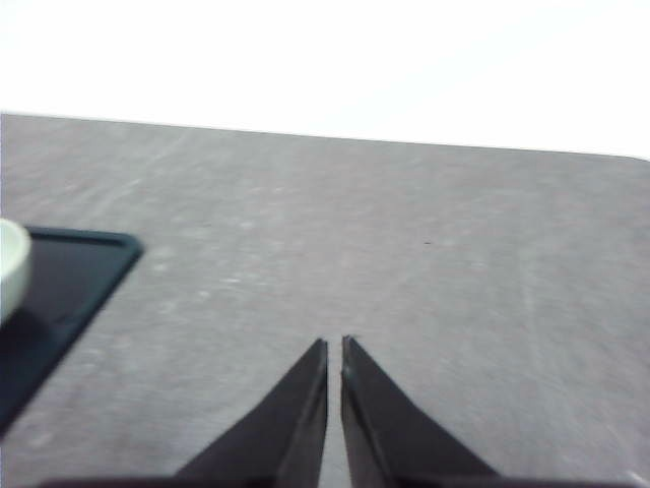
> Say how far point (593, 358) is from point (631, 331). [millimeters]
Roughly 54 mm in a straight line.
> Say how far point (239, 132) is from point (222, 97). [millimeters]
Roughly 56 mm in a straight line.
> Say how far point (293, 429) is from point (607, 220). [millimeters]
Roughly 556 mm in a straight line.
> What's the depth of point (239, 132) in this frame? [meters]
Roughly 0.708 m from the viewpoint.
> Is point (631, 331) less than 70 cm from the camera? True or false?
true
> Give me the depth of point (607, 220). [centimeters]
I'd say 52.9 cm.
